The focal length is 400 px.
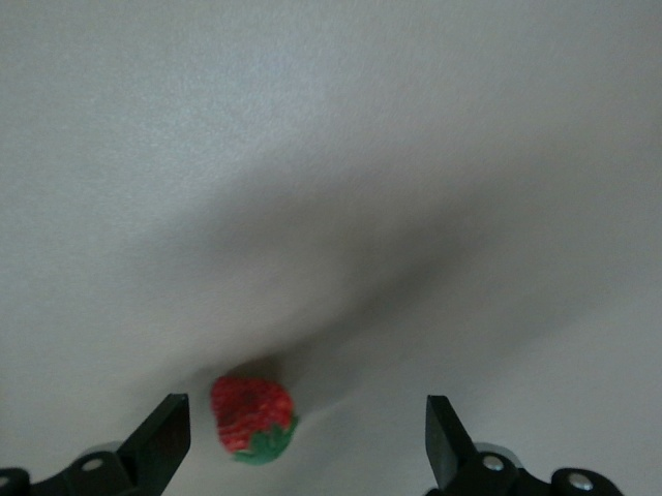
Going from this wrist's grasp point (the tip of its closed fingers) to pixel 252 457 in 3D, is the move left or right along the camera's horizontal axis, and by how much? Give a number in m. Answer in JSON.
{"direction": "left", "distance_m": 0.021}

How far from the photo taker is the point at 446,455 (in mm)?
123

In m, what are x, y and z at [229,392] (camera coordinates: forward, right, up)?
(0.164, -0.043, -0.057)

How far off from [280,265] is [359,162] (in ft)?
0.17

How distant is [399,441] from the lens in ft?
0.61

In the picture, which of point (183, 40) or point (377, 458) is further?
point (377, 458)

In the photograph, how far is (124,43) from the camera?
144mm

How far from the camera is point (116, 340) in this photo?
0.539 feet

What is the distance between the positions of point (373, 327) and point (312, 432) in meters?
0.06

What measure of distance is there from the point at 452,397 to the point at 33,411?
0.597 feet

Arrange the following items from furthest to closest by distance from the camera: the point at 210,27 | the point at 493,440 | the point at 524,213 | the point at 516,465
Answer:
the point at 493,440 → the point at 524,213 → the point at 210,27 → the point at 516,465

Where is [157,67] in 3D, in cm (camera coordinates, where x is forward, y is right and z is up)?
(14.6, -6.5, 6.8)

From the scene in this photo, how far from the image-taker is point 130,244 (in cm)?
15.8

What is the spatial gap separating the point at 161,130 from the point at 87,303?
7.6 cm

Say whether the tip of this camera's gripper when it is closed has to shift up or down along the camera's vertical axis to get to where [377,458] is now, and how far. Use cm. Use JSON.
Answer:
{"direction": "down", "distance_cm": 3.5}

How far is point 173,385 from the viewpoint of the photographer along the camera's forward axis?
6.72 inches

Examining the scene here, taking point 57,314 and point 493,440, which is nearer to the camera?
point 57,314

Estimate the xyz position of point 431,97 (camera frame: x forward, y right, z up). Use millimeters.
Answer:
(158, 39, 61)

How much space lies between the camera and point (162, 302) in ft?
0.54

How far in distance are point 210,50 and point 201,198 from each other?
0.06 m

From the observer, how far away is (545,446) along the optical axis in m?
0.20

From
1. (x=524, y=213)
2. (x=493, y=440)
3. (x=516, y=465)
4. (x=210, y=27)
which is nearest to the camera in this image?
(x=516, y=465)

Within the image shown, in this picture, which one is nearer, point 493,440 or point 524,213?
point 524,213

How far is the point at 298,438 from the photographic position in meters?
0.18

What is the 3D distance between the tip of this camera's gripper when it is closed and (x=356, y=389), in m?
0.03

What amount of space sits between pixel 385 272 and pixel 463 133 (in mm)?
65

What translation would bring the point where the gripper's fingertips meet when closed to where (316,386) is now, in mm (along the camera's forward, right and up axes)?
(13, 2, 3)
